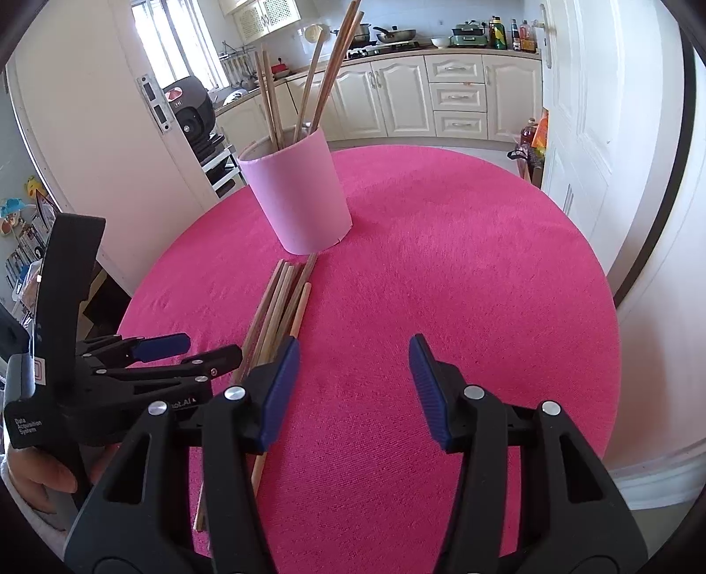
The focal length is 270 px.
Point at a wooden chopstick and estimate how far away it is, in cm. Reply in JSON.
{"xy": [298, 130], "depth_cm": 21.6}
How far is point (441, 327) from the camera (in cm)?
17.6
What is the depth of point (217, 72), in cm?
188.2
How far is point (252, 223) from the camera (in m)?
0.34
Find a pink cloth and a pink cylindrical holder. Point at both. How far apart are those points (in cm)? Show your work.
Pink cloth: at (454, 252), depth ≈ 21.8 cm
Pink cylindrical holder: at (295, 184), depth ≈ 21.3 cm
Difference across the image ≈ 14.3 cm
Depth difference = 21.8 − 21.3 = 0.5 cm
Distance = √(difference across the image² + depth difference²) = √(14.3² + 0.5²) = 14.3 cm
